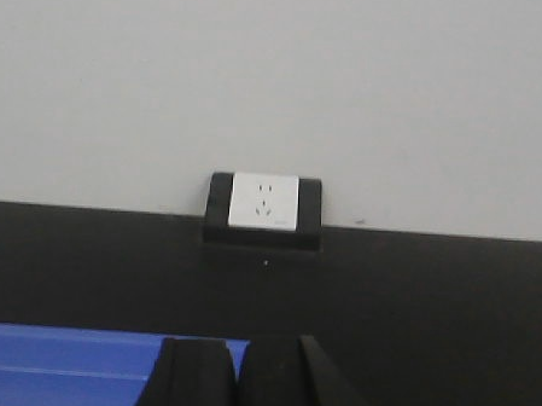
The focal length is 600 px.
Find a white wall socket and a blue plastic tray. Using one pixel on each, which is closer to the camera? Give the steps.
White wall socket: at (264, 199), depth ≈ 77.3 cm
Blue plastic tray: at (76, 381), depth ≈ 49.4 cm
Comparison: 49.4 < 77.3
Answer: blue plastic tray
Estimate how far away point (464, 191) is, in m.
0.80
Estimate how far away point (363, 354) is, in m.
0.55
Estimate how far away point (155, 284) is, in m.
0.65
